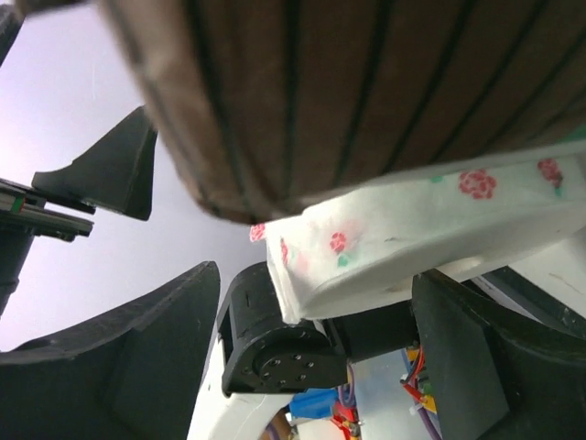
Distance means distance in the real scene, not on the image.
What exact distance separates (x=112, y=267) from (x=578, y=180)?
568 millimetres

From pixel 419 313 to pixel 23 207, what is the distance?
20.5 cm

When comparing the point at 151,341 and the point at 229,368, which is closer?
the point at 151,341

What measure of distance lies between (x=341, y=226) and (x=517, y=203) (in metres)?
0.045

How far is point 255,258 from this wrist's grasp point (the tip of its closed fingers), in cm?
45.4

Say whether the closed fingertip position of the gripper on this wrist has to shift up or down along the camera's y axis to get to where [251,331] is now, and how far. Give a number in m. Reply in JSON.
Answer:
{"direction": "down", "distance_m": 0.052}

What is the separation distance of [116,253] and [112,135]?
12.39 inches

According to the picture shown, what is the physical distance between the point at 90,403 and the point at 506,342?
0.074m

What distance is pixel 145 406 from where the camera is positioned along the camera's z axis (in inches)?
3.47

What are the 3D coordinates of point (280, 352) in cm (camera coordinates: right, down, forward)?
(-0.7, 8.2, 24.9)

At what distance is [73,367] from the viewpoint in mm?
63

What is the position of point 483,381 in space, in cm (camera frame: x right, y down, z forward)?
(4.0, 3.4, 8.1)

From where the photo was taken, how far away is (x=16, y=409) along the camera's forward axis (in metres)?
0.056

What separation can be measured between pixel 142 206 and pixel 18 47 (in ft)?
1.057

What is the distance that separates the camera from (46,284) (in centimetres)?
55.4

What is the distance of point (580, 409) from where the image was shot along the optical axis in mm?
51

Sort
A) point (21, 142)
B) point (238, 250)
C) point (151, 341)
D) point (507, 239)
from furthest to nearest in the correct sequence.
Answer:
1. point (238, 250)
2. point (21, 142)
3. point (507, 239)
4. point (151, 341)

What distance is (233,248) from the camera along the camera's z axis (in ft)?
1.924

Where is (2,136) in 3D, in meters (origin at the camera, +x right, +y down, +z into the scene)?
(-0.336, -0.097, 0.484)

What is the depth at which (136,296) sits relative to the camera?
0.582 m

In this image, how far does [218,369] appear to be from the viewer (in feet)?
0.974

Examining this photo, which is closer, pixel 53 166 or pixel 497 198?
pixel 497 198

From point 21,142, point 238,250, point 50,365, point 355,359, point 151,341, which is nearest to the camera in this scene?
point 50,365

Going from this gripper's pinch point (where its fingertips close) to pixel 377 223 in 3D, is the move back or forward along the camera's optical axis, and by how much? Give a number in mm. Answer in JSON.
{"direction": "back", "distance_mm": 49}

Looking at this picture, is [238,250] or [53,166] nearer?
[53,166]

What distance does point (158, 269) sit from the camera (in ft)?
1.888

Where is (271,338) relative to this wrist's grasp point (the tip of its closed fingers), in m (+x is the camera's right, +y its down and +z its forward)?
(-0.022, 0.056, 0.100)
